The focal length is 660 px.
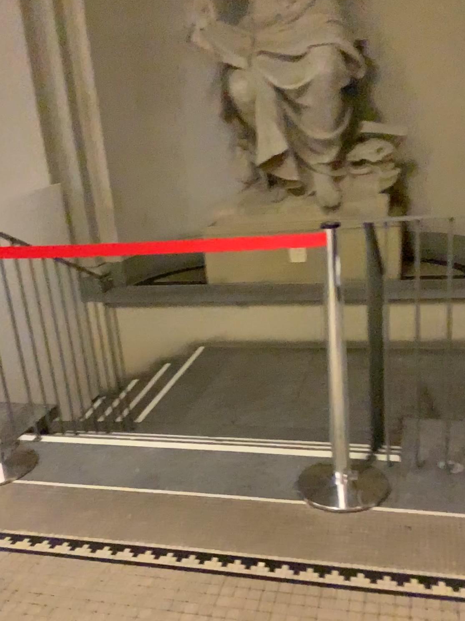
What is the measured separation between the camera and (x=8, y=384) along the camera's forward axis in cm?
482

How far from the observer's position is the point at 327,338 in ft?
7.86

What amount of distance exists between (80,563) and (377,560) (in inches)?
39.2

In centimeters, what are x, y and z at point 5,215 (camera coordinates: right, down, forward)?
(-166, -69, 484)

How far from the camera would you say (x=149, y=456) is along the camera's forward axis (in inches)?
113

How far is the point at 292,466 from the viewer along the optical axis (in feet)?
9.02

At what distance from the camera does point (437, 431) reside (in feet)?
9.03

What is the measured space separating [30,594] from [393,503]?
4.22 ft

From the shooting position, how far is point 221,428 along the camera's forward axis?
162 inches

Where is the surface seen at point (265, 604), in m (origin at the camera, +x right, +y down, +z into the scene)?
(0.10, 0.88, 1.96)

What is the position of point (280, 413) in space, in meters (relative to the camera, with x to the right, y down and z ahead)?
(0.31, 0.67, 4.29)

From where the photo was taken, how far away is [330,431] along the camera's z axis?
2486 mm

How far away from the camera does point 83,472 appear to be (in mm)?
2838

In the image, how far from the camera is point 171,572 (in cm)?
213
